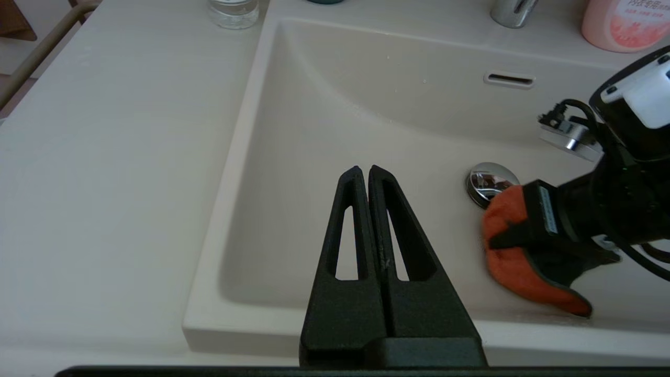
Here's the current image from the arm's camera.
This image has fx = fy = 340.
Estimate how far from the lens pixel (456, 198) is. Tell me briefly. I'd say 0.434 meters.
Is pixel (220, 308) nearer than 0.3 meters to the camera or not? Yes
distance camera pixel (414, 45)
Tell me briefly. Estimated at 0.408 meters.
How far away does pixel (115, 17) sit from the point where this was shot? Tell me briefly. 0.444 meters or so.
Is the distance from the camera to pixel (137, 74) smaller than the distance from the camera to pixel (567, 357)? No
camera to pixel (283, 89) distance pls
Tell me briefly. Looks like 0.383 meters.
